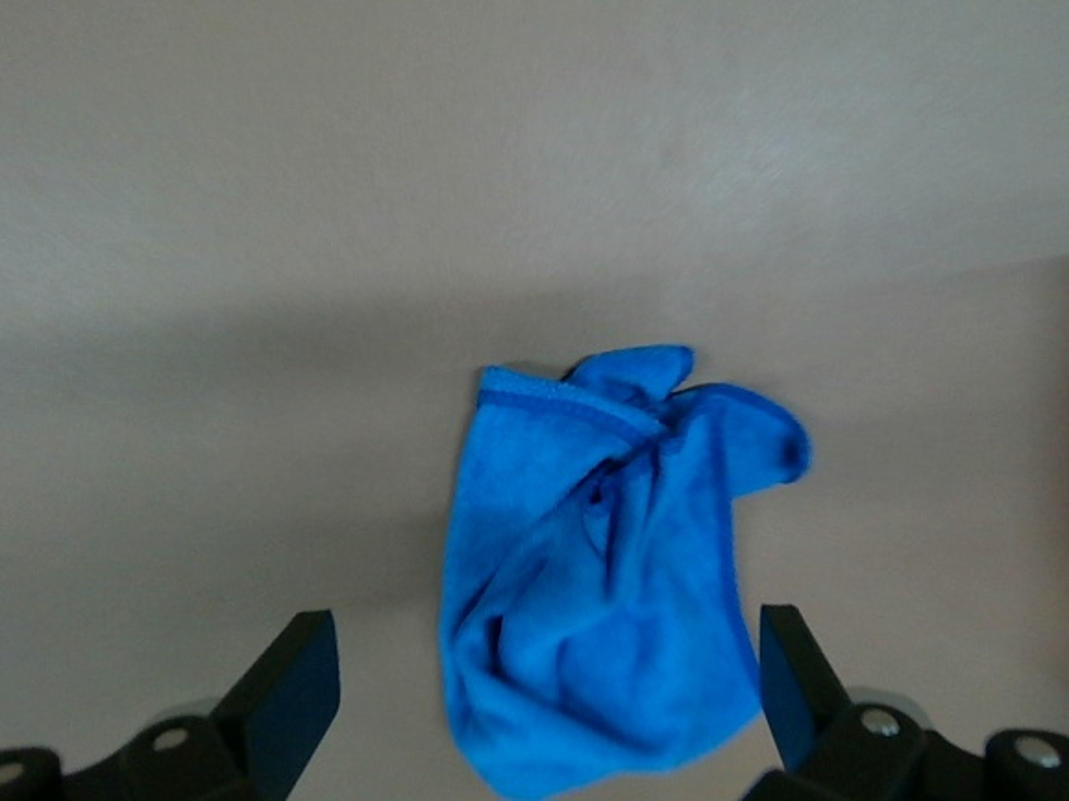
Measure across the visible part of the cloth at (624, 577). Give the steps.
Real size ~ 10.7 cm
Edge pixels: (449, 542), (739, 600)
Size in pixels = sqrt((739 - 449)**2 + (600 - 542)**2) = 296 px
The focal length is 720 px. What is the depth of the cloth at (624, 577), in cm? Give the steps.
Distance = focal length * real size / size in pixels = 720 * 10.7 / 296 = 26.0 cm
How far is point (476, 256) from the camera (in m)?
0.247
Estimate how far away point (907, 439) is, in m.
0.270
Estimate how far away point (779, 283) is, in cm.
25.7
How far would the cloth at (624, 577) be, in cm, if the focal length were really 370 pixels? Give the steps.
Distance = focal length * real size / size in pixels = 370 * 10.7 / 296 = 13.4 cm
